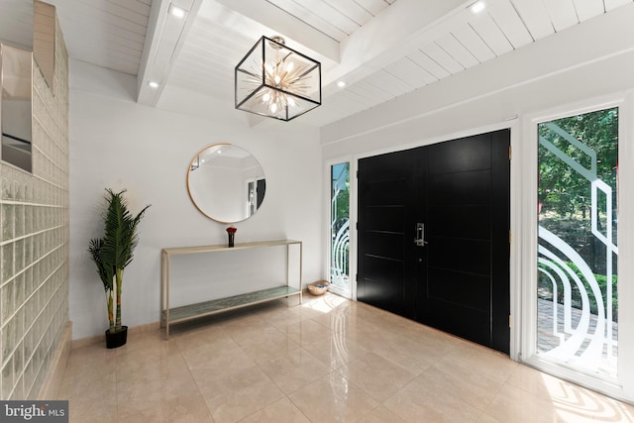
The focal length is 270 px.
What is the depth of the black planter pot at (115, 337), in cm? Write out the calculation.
Opposite edges: (117, 327), (117, 348)
Physical size ~ 19.0 cm
Size in the image = 348 - 327 = 21 px
Distance = focal length * physical size / size in the image = 270 * 19.0 / 21 = 244.3 cm
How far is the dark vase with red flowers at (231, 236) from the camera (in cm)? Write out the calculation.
Opposite edges: (231, 226), (231, 247)
Physical size ~ 26.0 cm
Size in the image = 247 - 226 = 21 px
Distance = focal length * physical size / size in the image = 270 * 26.0 / 21 = 334.3 cm
